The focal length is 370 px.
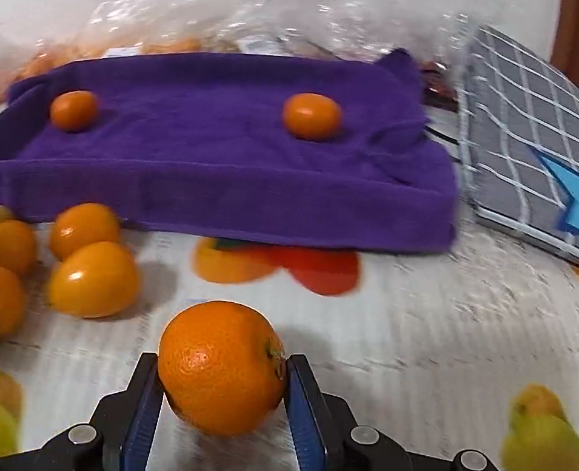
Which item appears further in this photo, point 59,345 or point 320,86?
point 320,86

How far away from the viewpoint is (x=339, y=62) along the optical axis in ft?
1.060

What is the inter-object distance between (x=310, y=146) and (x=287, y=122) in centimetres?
2.5

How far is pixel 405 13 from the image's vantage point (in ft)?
1.027

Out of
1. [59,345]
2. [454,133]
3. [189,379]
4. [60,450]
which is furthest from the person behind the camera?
[454,133]

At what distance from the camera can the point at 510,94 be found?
30.2 cm

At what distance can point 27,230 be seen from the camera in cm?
15.3

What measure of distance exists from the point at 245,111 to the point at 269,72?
6.4 cm

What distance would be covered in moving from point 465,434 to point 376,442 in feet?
0.272

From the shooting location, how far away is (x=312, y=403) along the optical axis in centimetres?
8.4

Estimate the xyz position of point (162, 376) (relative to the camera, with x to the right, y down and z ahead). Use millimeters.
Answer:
(-34, 39, 93)

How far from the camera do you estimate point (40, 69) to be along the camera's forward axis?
13.96 inches

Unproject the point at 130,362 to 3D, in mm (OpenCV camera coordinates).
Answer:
(-63, 51, 134)

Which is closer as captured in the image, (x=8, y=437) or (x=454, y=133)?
(x=8, y=437)

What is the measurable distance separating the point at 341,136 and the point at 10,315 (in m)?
0.242

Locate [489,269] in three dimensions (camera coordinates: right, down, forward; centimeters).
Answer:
(11.6, 1.7, 19.1)

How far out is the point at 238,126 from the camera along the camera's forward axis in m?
0.272

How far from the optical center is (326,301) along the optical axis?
0.167 metres

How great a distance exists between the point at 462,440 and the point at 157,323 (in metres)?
0.138

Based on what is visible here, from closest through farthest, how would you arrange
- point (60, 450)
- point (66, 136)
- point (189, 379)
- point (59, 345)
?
point (60, 450)
point (189, 379)
point (59, 345)
point (66, 136)

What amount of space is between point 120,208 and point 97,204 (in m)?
0.014

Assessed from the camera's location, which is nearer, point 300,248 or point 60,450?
point 60,450

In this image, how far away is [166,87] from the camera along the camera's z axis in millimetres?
328
